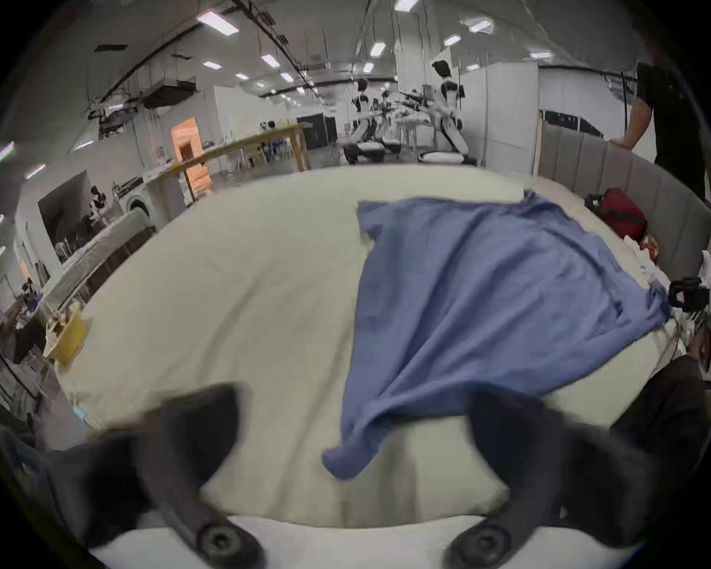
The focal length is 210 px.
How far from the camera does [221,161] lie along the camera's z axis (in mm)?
5097

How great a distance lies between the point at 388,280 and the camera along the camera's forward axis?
26.6cm

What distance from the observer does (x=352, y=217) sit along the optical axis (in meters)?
0.453

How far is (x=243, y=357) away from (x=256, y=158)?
7.000m

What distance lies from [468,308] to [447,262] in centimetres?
8.1

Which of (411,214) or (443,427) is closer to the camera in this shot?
(443,427)

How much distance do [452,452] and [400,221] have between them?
0.350 metres

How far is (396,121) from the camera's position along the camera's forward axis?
11.602 feet

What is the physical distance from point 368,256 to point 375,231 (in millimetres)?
80

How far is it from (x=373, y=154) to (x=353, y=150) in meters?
0.355

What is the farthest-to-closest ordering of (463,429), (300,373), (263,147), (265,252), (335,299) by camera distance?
(263,147) > (265,252) > (335,299) > (300,373) > (463,429)

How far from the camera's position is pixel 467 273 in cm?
26.1

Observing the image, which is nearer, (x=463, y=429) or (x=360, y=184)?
(x=463, y=429)

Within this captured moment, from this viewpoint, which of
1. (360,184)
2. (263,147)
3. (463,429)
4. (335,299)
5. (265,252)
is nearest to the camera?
(463,429)

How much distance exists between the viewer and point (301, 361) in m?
0.198

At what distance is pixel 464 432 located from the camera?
0.134m

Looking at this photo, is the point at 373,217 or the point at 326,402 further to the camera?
the point at 373,217

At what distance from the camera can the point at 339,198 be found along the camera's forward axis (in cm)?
56.9

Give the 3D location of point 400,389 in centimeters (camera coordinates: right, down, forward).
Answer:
(3.8, 8.8, 16.3)

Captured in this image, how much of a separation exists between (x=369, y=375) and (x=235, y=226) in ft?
1.743

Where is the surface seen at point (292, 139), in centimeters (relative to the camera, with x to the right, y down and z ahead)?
(-52.2, -119.6, 146.8)

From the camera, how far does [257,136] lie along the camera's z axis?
1.360 metres

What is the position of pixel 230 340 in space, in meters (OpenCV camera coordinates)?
(-0.148, 0.067, 0.222)
